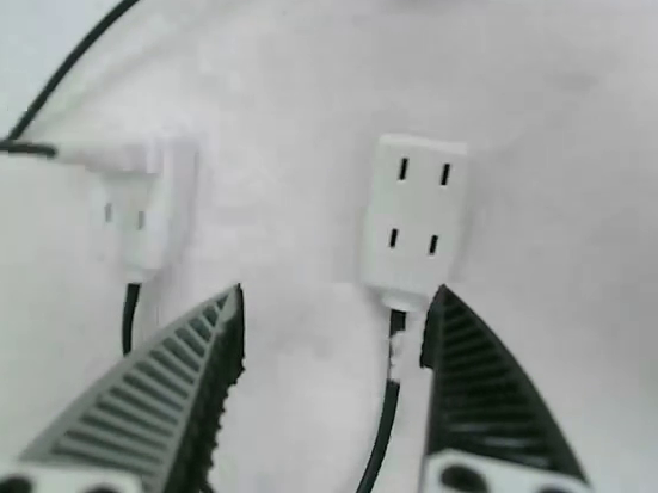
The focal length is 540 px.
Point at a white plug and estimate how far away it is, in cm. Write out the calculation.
Pixel: (414, 213)
Endpoints: (401, 309), (426, 140)
Apparent size = √((426 - 401)² + (309 - 140)²) = 171 px
Actual size ≈ 5.9 cm
Depth = focal length × actual size / apparent size = 540 × 5.9 / 171 = 18.6 cm
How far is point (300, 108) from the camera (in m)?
0.185
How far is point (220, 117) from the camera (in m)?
0.191
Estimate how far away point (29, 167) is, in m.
0.209
